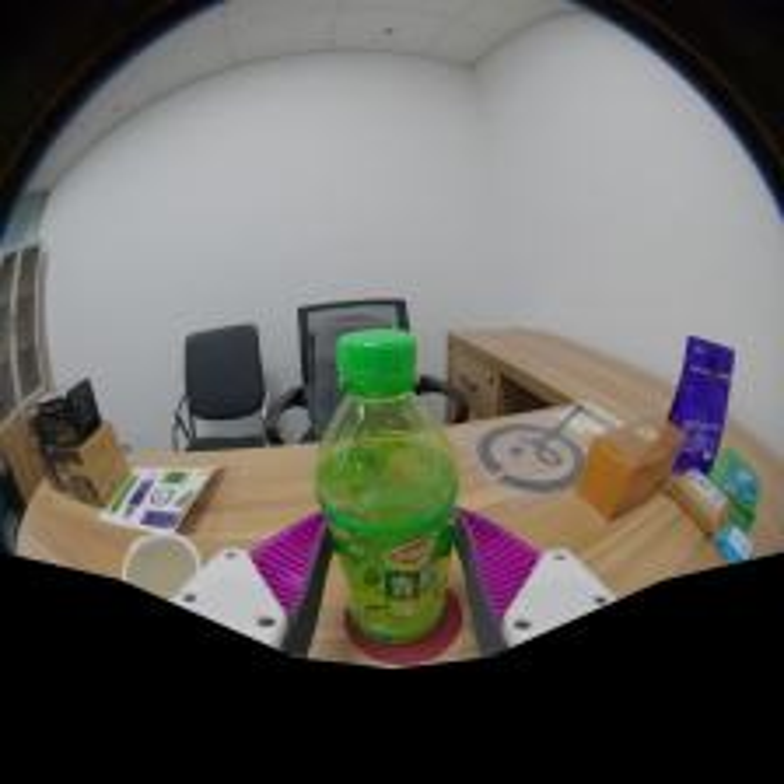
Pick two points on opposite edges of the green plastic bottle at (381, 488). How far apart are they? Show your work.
Physical size ≈ 5.5 cm
Opposite edges: (316, 488), (456, 488)
Size in pixels = 456 - 316 = 140 px
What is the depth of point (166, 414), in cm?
139.8
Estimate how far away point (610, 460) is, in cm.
24.0
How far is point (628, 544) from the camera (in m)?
0.20
